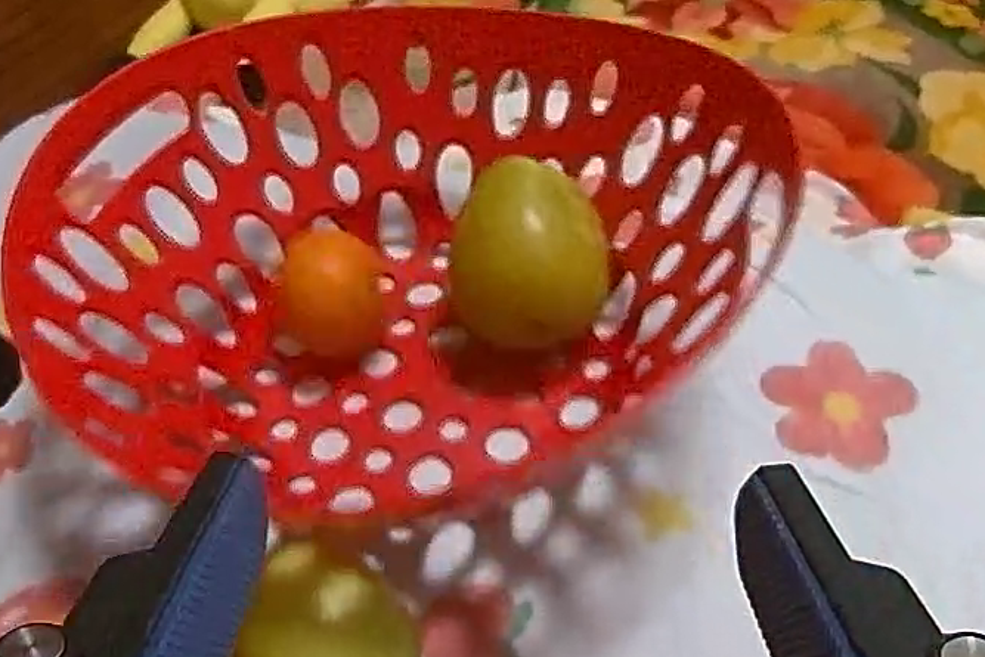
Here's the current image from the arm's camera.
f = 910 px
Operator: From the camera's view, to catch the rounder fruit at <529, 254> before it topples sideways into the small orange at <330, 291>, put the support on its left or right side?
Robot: left
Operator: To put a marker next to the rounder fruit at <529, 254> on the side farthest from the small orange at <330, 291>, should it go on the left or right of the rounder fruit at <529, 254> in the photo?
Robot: right
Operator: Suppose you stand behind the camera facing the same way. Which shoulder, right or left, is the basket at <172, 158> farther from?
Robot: right
